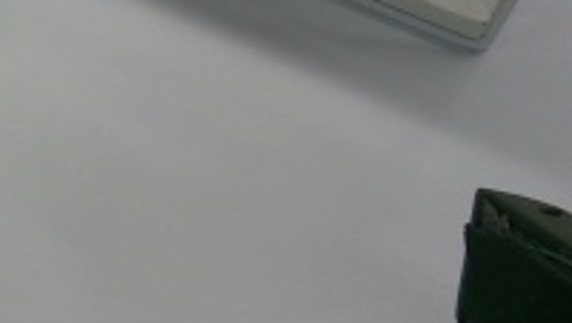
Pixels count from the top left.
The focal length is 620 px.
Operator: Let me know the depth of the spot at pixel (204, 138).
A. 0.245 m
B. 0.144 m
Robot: A
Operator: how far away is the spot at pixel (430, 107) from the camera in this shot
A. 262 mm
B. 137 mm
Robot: A
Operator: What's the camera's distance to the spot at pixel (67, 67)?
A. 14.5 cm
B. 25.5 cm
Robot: B
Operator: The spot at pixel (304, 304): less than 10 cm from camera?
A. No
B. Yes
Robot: A
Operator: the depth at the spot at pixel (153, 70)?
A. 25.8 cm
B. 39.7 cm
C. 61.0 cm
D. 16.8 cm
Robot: A
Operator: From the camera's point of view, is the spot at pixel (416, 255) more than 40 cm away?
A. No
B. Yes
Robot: A
